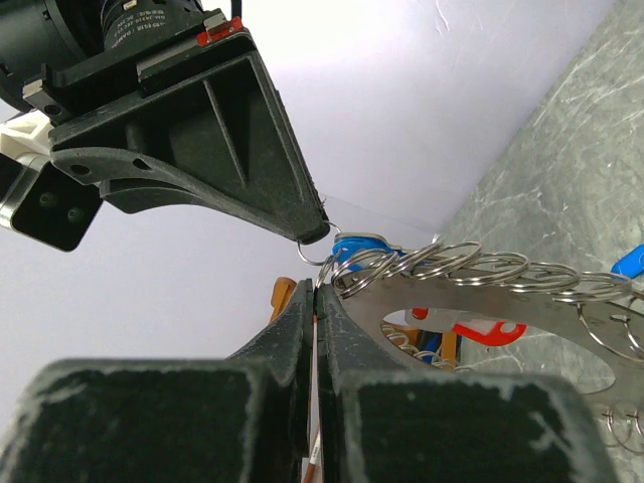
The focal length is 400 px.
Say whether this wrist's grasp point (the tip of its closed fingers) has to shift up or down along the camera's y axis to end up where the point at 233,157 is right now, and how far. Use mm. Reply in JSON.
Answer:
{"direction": "up", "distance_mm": 54}

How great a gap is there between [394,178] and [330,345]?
0.834m

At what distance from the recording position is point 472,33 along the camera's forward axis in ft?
2.051

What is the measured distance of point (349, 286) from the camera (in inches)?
6.28

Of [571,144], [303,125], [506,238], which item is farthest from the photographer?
[303,125]

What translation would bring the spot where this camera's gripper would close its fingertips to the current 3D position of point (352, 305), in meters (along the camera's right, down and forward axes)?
(0.012, 0.007, 0.015)

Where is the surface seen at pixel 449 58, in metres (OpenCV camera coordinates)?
(0.217, -0.314, 0.663)

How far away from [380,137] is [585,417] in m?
0.823

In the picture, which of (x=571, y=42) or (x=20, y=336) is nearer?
(x=571, y=42)

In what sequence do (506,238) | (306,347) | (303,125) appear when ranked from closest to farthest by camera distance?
(306,347)
(506,238)
(303,125)

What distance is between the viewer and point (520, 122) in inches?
28.19

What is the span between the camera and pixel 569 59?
616mm

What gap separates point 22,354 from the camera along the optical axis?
641mm

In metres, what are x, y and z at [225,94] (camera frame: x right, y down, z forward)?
(-0.040, -0.064, 0.166)

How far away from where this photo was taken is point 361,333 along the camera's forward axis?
0.098 m

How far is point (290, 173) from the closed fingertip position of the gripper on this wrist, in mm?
49

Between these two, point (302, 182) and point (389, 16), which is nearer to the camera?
point (302, 182)

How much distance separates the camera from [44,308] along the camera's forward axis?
0.684m

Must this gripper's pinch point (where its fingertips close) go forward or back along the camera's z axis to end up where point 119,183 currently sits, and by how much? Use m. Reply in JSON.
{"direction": "forward", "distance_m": 0.042}

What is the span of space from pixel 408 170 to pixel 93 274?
66.8 cm

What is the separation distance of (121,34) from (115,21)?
1.4 centimetres

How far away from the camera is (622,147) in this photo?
40.4cm

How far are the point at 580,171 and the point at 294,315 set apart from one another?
48.3 centimetres

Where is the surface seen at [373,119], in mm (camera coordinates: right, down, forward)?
(106, -250, 788)

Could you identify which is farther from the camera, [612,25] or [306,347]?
[612,25]

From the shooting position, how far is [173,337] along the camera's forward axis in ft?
2.334

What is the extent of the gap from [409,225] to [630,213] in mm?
632
